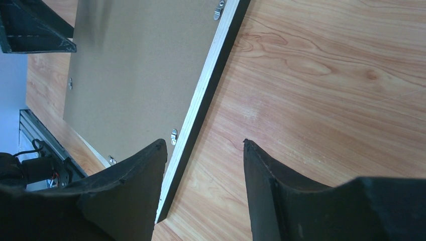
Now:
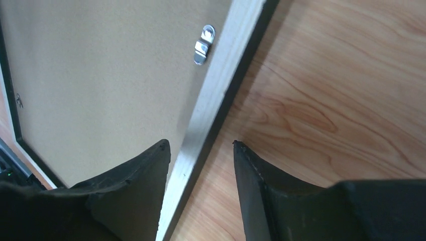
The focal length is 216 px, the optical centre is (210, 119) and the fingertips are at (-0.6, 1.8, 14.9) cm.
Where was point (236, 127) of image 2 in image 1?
[235, 57]
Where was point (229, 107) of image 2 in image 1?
[231, 46]
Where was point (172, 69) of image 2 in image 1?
[200, 27]
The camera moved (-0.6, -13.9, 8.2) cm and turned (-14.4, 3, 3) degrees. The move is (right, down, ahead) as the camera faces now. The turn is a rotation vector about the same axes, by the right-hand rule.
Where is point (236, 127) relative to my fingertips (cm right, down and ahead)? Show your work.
Same point in image 1: (235, 57)
Lens distortion: small
With the camera's turn undone = (235, 57) rotated by (14.4, -3, -3) degrees = (221, -8)
Disparity in y = -8 - 127 = -135 px
Pixels from centre = -8 - 119 = -127 px
Depth = (focal length * move down - pixels from centre * move ahead) / disparity = (216 * (-13.9) - (-127) * 8.2) / (-135) = (-3002.4 - (-1041.4)) / (-135) = -1961 / (-135) = 14.5 cm
Right of the camera = (x - centre x) * depth / focal length = (236 - 210) * 14.5 / 216 = 1.7 cm
Down from the camera = (y - centre y) * depth / focal length = (127 - 119) * 14.5 / 216 = 0.5 cm
From the fingertips = (right, down, depth) - fingertips = (1.7, 0.5, 14.5) - (-0.6, 1.8, 14.9) = (2.3, -1.3, -0.4) cm
Is that point where the fingertips would close? maybe
